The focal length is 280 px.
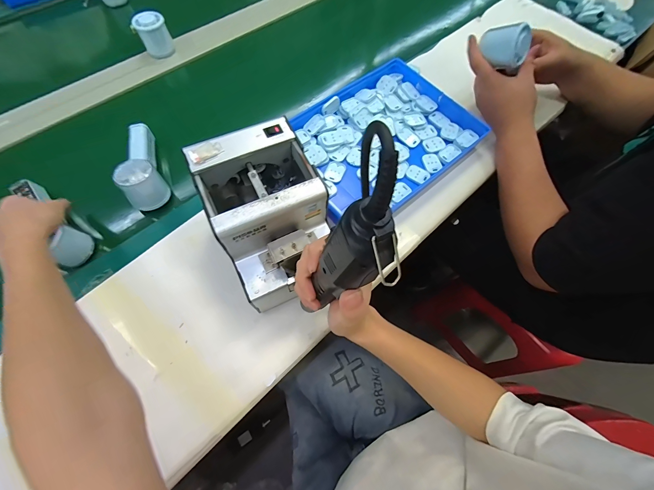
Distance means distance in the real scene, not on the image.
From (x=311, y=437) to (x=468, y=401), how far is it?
261mm

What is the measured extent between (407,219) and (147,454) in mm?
407

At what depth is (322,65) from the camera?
1658 mm

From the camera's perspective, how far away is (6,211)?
0.345 metres

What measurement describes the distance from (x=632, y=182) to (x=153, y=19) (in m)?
0.786

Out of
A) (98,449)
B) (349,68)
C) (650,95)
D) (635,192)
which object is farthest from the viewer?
(349,68)

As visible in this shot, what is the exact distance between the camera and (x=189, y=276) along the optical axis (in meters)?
0.413

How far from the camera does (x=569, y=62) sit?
1.629 ft

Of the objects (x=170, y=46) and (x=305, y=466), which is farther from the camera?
(x=170, y=46)

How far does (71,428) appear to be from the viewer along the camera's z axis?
0.194 m

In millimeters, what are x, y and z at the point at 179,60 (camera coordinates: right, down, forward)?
(-303, -379, 583)

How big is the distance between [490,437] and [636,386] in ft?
3.994

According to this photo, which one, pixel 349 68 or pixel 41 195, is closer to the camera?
pixel 41 195

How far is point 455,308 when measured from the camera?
936mm

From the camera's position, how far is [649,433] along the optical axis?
571mm

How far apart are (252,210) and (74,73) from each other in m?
1.243

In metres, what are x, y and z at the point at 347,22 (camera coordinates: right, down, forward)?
(0.105, -1.142, 1.456)

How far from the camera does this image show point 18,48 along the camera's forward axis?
2.869 feet

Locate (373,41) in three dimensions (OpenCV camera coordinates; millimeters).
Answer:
(241, -1068, 1488)

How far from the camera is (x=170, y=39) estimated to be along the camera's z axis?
0.571 m

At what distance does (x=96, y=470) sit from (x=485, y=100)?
66.2 centimetres

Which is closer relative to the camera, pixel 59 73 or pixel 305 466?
pixel 305 466

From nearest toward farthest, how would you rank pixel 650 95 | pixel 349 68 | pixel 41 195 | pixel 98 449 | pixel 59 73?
pixel 98 449, pixel 41 195, pixel 650 95, pixel 59 73, pixel 349 68
